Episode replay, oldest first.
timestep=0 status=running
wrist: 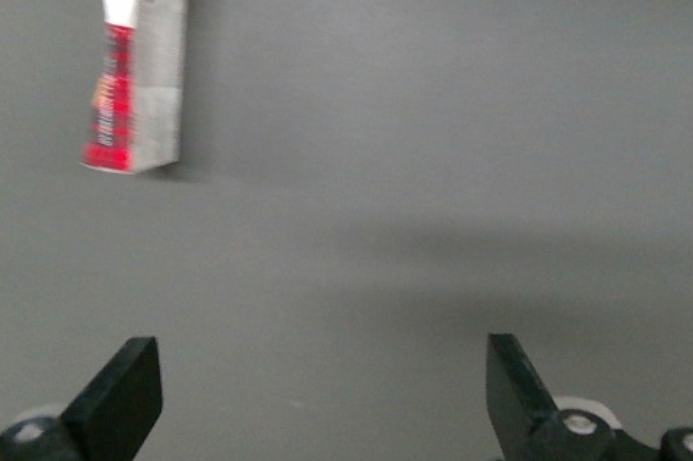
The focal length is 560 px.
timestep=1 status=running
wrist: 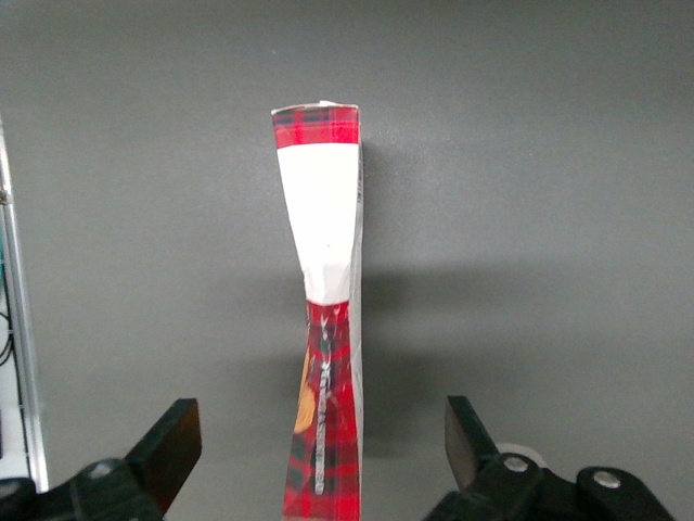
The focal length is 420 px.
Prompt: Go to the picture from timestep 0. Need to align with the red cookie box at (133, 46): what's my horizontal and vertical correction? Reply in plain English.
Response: 17.1 cm to the left and 9.6 cm up in the gripper's own frame.

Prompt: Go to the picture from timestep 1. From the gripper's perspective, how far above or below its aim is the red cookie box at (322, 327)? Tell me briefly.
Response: You need 1.7 cm up.

